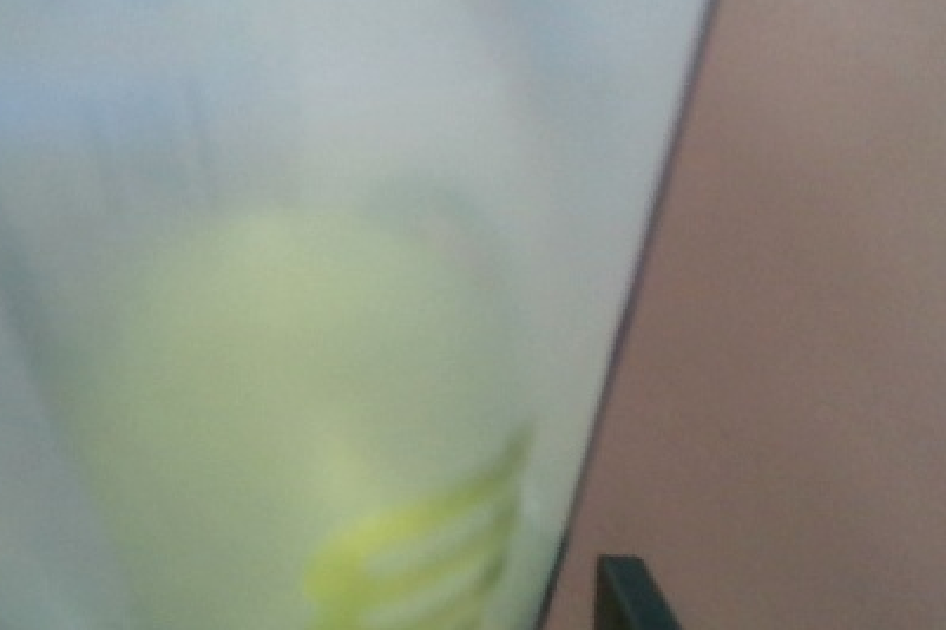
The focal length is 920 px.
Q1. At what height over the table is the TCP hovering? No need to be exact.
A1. 4 centimeters

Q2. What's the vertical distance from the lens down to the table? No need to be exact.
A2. 20 centimeters

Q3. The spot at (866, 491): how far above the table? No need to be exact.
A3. 0 centimeters

